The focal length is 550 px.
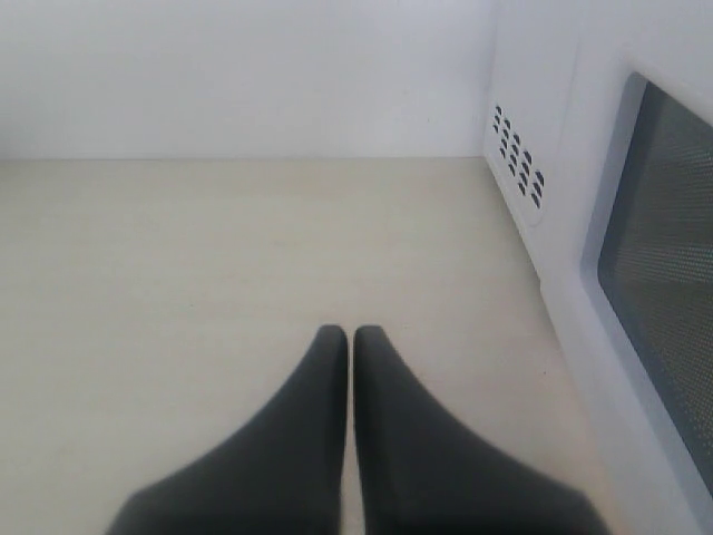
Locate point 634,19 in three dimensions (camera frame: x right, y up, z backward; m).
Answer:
(0.147, 0.117, -0.291)

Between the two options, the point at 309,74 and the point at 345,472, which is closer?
the point at 345,472

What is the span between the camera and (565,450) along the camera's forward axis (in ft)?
1.055

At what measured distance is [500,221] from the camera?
543mm

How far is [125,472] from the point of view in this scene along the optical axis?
0.314 metres

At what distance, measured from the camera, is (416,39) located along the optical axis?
58.3 centimetres

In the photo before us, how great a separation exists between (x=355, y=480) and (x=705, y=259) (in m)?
0.204

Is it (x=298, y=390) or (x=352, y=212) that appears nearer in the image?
(x=298, y=390)

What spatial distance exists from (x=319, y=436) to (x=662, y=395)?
0.245 m

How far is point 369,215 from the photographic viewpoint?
55.8 centimetres

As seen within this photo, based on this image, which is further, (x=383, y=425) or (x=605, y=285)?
(x=605, y=285)

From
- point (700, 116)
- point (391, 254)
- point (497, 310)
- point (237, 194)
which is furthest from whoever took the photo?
point (237, 194)

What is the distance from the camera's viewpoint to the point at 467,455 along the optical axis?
0.065 metres

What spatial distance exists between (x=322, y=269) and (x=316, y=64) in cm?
24.8

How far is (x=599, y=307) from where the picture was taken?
326 mm

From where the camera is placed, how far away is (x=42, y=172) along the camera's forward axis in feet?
2.156

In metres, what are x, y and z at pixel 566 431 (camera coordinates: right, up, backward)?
(0.127, -0.114, -0.332)

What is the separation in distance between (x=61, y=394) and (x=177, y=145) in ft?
1.186

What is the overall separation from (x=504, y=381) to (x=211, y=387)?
0.641 ft

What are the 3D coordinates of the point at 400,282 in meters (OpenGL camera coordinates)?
(0.039, -0.034, -0.461)

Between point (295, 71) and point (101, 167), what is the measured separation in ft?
0.868

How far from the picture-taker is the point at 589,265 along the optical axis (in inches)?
13.74

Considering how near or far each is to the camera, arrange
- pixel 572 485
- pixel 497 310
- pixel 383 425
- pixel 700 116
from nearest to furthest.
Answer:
pixel 383 425 → pixel 700 116 → pixel 572 485 → pixel 497 310
